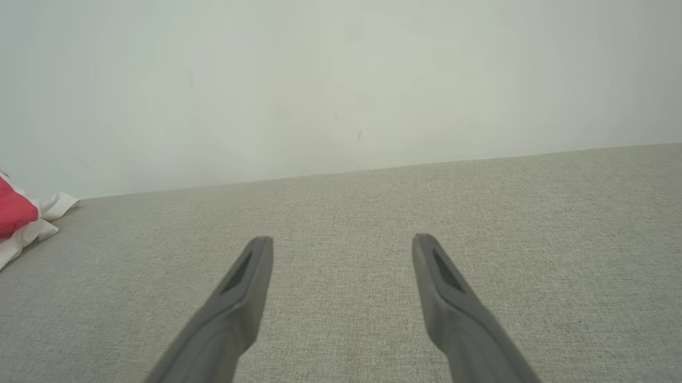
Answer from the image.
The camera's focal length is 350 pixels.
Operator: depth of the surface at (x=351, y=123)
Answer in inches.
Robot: The surface at (x=351, y=123) sits about 23.9 inches away.
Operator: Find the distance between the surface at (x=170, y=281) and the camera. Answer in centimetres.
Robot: Close to 29.6 centimetres.
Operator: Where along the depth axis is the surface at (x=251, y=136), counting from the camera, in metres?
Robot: That's 0.653 metres.
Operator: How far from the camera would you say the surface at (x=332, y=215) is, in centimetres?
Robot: Close to 34.8 centimetres.
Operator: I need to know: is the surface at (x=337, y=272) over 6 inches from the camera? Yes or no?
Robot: yes
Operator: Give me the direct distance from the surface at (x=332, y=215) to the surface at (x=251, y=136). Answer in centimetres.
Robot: Roughly 36.1 centimetres in a straight line.
